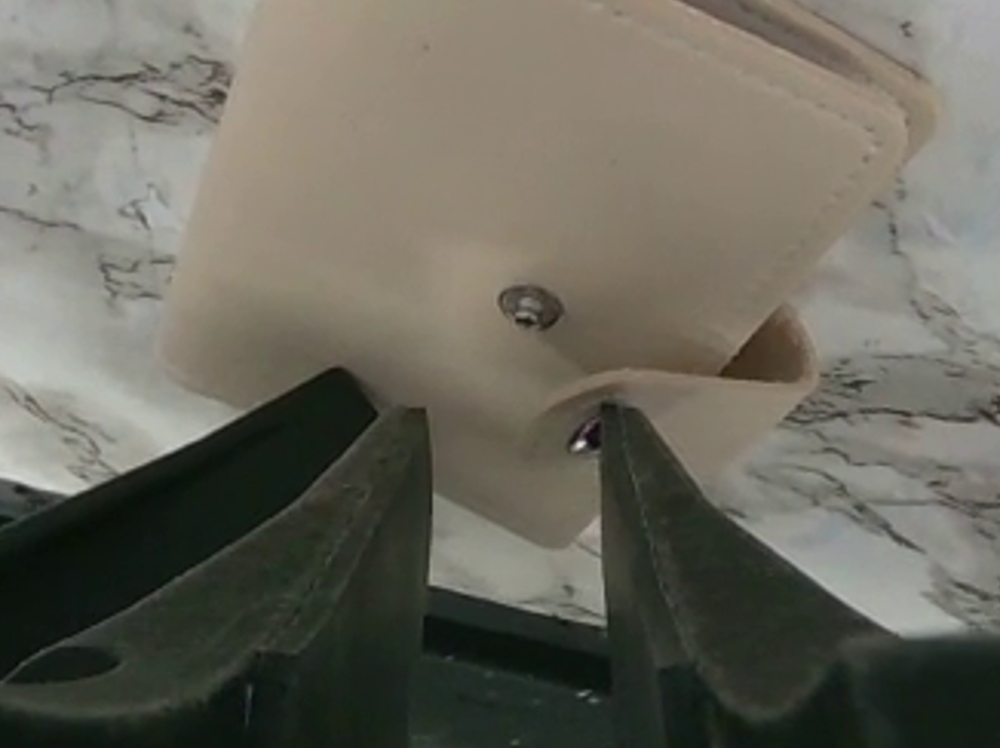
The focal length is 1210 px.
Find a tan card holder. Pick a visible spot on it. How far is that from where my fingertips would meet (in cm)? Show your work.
Where the fingertips would meet: pixel (514, 435), depth ~ 14.9 cm
Tan card holder: pixel (538, 160), depth ~ 14.5 cm
Ahead = object depth - fingertip depth = 14.5 - 14.9 = -0.4 cm
Right of the fingertips ~ 0.3 cm
Down from the fingertips ~ -3.3 cm
Total distance = sqrt(ahead**2 + right**2 + down**2) = sqrt((-0.4)**2 + 0.3**2 + (-3.3)**2) = 3.3 cm
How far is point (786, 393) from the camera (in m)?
0.17
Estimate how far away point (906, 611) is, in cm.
22.0
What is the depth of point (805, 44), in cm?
14.5
